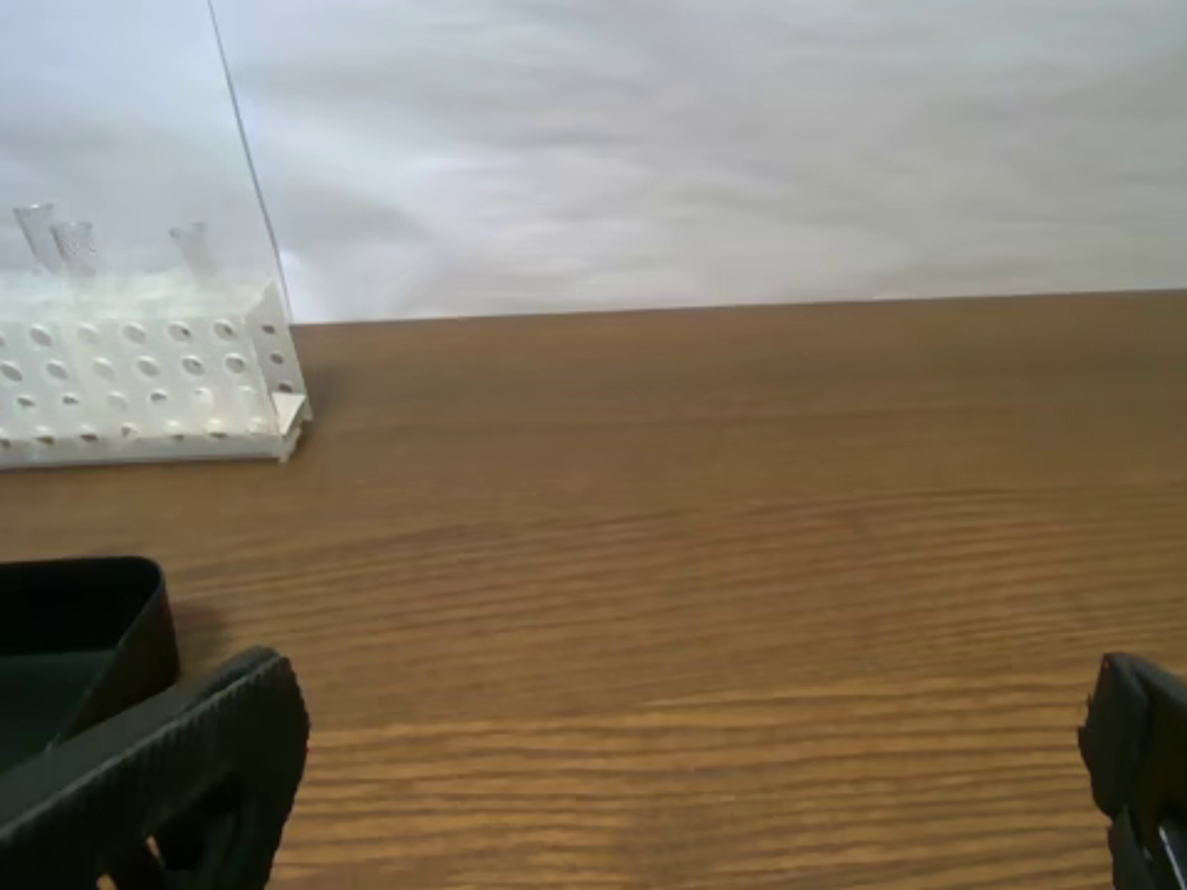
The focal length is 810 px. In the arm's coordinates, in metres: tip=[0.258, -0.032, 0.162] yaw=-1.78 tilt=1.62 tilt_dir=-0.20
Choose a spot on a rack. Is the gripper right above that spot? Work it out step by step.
Rack: at (105, 372)
Where the gripper would land: below the picture
Offset right in the picture ≈ -0.323 m
Offset up in the picture ≈ 0.280 m
Picture right, in the arm's axes = (cos(yaw), sin(yaw)) = (cos(-1.78), sin(-1.78)) = (-0.208, -0.978)
Picture up, in the arm's axes = (-sin(yaw), cos(yaw)) = (0.978, -0.208)
Move = offset right × picture right + offset up × picture up = -0.323 × (-0.208, -0.978) + 0.280 × (0.978, -0.208) = (0.341, 0.258) m
Goal = tip + move = (0.258, -0.032) + (0.341, 0.258) = (0.599, 0.226) m
Length of the move = √(0.341² + 0.258²) = 0.428 m
Lined up (within 0.02 m)? 0.428 ≥ 0.02, so no
